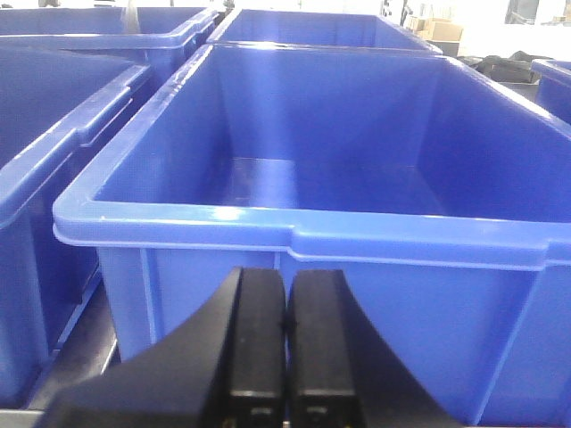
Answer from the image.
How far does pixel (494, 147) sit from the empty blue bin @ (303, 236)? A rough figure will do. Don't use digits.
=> thirty-three centimetres
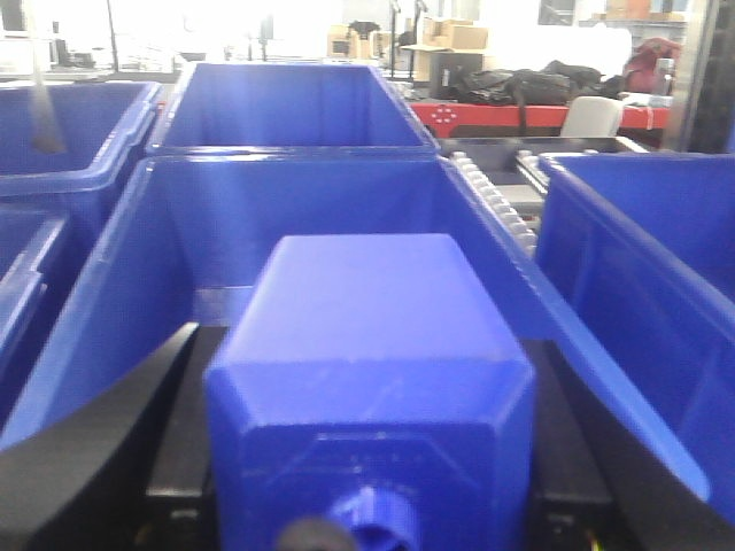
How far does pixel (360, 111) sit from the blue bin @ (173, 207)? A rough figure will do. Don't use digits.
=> fifty-four centimetres
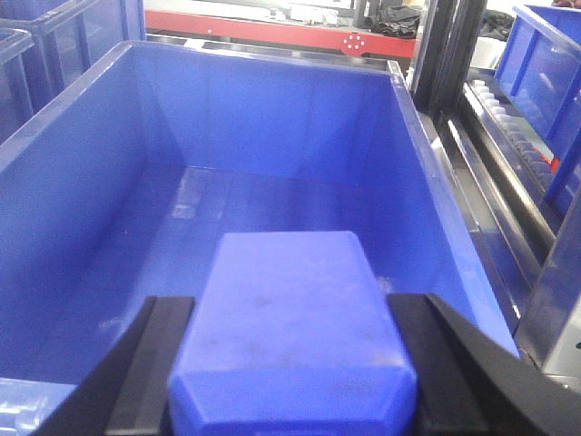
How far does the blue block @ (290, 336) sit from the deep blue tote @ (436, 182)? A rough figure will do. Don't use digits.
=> thirty-two centimetres
